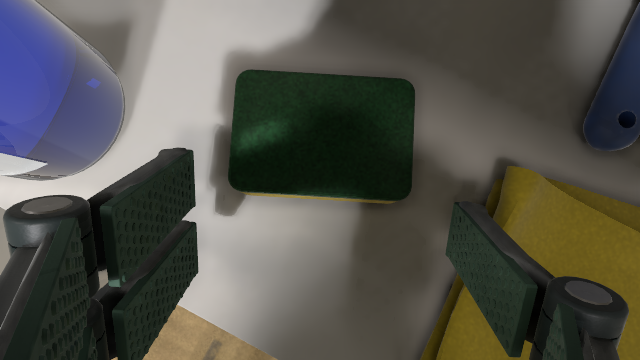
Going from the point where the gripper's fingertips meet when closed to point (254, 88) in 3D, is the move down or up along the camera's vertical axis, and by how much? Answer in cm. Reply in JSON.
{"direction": "up", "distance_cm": 7.1}

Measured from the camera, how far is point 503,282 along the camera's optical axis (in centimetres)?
13.4

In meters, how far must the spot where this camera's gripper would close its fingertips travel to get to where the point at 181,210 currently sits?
0.058

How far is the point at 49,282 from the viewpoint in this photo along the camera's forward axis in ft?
0.263

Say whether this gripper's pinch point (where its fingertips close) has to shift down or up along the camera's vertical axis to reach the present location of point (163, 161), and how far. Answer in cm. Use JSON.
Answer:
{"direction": "up", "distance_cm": 3.1}

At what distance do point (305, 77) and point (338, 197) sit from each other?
0.065 metres

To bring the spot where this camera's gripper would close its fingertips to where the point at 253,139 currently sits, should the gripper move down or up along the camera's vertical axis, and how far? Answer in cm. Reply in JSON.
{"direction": "up", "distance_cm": 4.4}

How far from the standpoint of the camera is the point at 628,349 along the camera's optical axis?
0.710ft

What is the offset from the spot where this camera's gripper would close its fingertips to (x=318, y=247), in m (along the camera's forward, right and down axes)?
(0.067, -0.002, 0.015)

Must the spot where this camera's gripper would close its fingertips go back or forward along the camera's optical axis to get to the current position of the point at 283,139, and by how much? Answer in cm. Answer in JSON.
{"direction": "forward", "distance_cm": 4.1}

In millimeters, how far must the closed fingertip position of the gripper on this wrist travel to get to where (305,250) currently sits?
69

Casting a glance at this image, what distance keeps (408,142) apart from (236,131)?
8.9 centimetres

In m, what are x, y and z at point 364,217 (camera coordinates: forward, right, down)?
(0.243, 0.026, 0.022)

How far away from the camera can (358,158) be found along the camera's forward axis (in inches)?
8.42

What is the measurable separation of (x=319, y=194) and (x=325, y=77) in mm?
61

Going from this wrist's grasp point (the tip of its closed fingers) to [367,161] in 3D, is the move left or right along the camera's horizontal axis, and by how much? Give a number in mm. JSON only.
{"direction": "right", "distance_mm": 23}

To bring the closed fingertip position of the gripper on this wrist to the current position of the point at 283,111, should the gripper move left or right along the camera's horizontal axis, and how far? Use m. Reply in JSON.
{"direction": "left", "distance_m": 0.020}

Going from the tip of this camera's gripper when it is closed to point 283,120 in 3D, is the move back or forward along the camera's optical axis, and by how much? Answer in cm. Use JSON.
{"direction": "forward", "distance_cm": 4.2}

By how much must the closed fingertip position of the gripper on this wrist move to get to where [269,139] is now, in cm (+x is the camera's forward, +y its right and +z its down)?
(4.1, -2.7, -4.4)

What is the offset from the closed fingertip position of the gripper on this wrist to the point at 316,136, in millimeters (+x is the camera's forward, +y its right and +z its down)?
(41, -3, -46)
